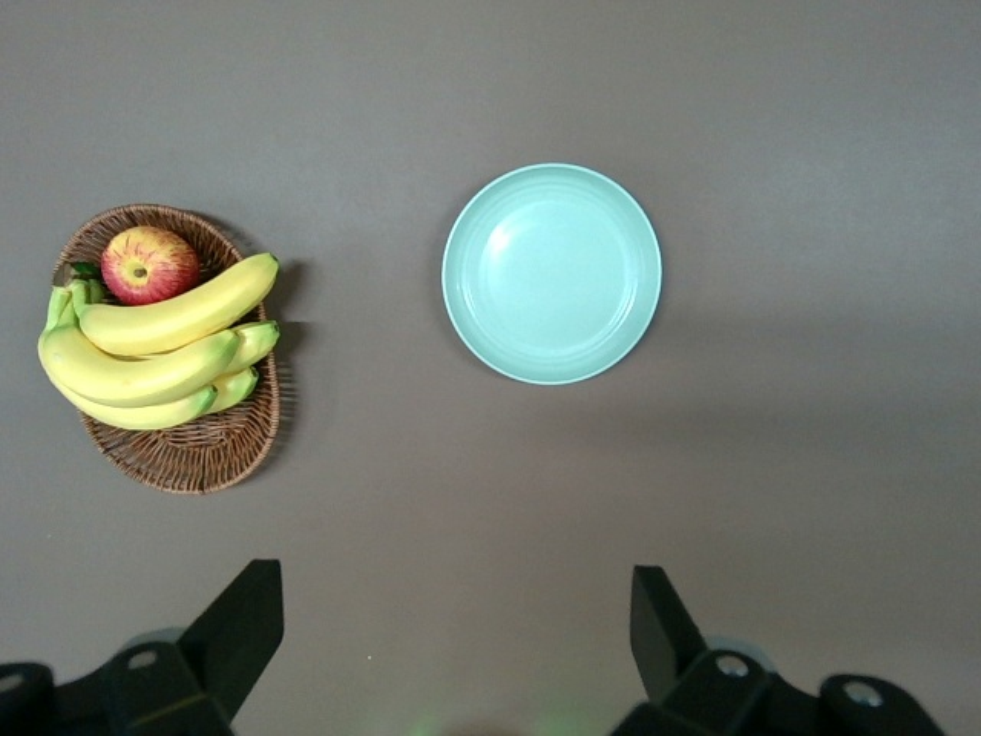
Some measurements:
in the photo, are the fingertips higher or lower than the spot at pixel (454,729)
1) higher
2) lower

1

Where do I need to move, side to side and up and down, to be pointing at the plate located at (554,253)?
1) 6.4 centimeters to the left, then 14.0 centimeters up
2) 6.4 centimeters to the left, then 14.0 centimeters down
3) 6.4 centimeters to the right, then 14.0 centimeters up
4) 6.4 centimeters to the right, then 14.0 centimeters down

3

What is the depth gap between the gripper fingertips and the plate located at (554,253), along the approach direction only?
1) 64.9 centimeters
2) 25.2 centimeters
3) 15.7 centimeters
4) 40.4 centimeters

4

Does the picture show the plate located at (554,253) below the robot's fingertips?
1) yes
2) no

2

